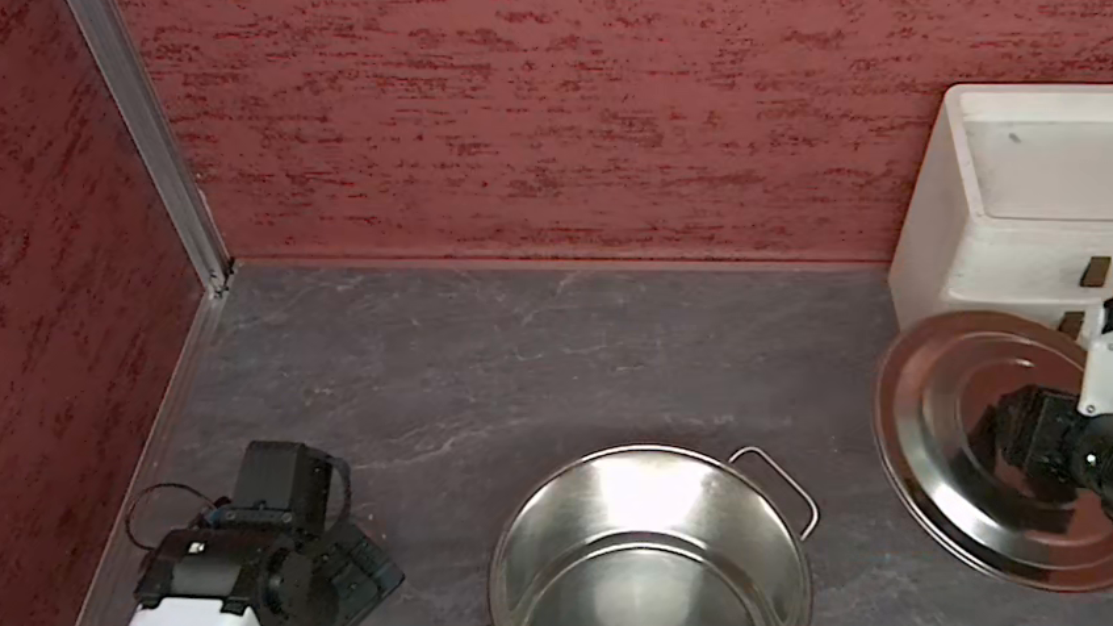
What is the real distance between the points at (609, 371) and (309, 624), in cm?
53.5
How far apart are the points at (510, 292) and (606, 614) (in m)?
0.450
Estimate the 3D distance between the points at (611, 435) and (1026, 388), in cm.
48.7
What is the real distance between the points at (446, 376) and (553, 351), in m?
0.132
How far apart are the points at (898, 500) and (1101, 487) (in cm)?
15.7
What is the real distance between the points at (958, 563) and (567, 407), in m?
0.492
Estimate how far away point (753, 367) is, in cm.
115.0
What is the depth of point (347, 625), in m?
0.726
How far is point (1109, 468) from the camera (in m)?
0.644
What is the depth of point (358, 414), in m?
1.081
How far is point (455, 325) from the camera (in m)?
1.175
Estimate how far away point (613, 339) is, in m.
1.155
